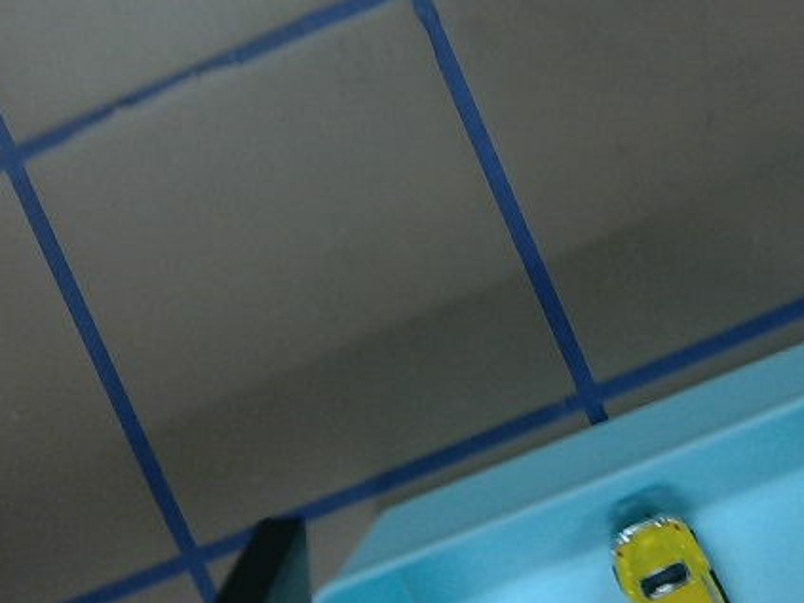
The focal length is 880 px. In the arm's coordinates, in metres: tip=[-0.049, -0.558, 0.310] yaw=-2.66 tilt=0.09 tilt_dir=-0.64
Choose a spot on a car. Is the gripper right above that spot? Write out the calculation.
Car: pixel (660, 565)
Spot straight below the gripper: (553, 312)
Error right in the picture ≈ 0.052 m
Error up in the picture ≈ -0.127 m
Picture right, in the arm's axes = (cos(yaw), sin(yaw)) = (cos(-2.66), sin(-2.66)) = (-0.886, -0.463)
Picture up, in the arm's axes = (-sin(yaw), cos(yaw)) = (0.463, -0.886)
Move = error right × picture right + error up × picture up = 0.052 × (-0.886, -0.463) + (-0.127) × (0.463, -0.886) = (-0.105, 0.088) m
Target = tip + move = (-0.049, -0.558) + (-0.105, 0.088) = (-0.154, -0.470) m
Distance to move = √((-0.105)² + 0.088²) = 0.137 m
Lined up (within 0.02 m)? 0.137 ≥ 0.02, so no
